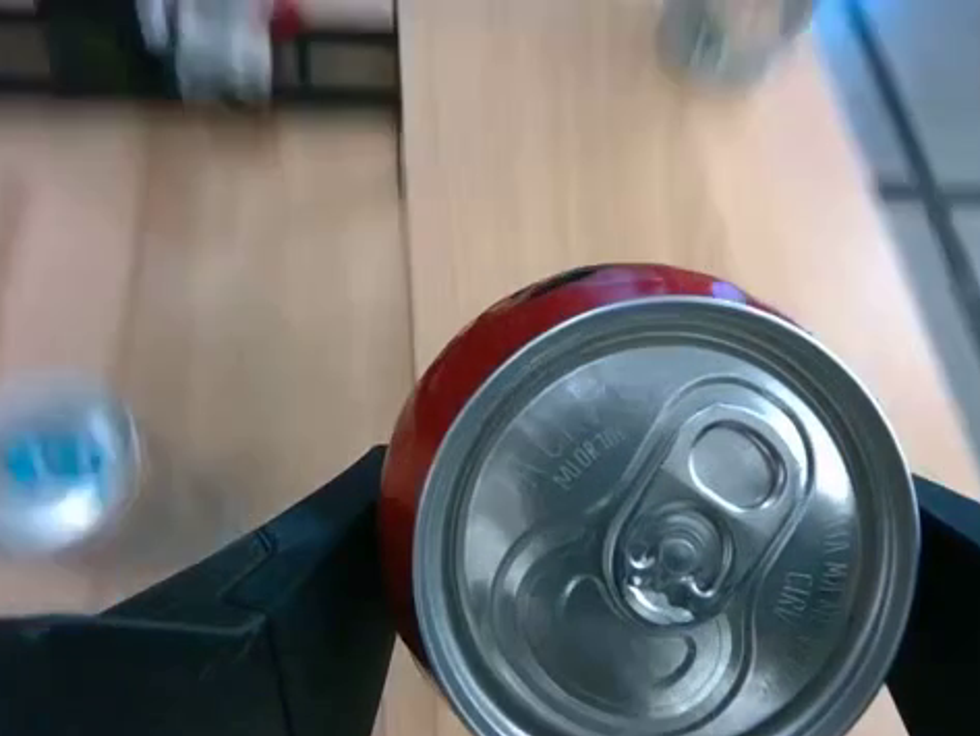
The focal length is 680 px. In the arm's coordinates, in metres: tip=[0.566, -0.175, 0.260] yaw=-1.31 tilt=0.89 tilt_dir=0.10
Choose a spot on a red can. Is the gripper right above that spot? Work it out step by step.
Red can: at (653, 521)
Spot straight below the gripper: (642, 480)
Gap right in the picture: about -0.007 m
Gap up in the picture: about -0.016 m
Picture right, in the arm's axes = (cos(yaw), sin(yaw)) = (cos(-1.31), sin(-1.31)) = (0.258, -0.966)
Picture up, in the arm's axes = (-sin(yaw), cos(yaw)) = (0.966, 0.258)
Move = gap right * picture right + gap up * picture up = -0.007 * (0.258, -0.966) + (-0.016) * (0.966, 0.258) = (-0.017, 0.003) m
Target = tip + move = (0.566, -0.175) + (-0.017, 0.003) = (0.549, -0.172) m
Distance to move = sqrt((-0.017)^2 + 0.003^2) = 0.017 m
Lined up (within 0.02 m)? 0.017 < 0.02, so yes
